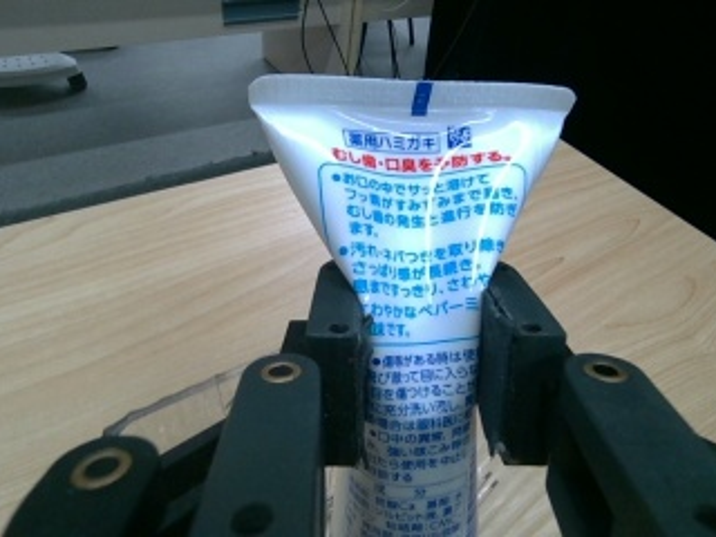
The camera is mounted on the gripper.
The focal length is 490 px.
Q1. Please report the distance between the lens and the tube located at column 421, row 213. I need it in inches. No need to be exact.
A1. ~3 in.

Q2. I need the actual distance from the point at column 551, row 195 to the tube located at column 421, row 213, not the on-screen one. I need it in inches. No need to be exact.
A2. ~14 in.

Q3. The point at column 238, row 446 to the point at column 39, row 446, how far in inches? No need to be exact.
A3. ~8 in.

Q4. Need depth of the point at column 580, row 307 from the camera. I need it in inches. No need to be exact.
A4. ~12 in.

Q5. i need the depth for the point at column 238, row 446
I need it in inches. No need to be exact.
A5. ~2 in.

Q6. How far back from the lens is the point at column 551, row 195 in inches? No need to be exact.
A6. ~16 in.

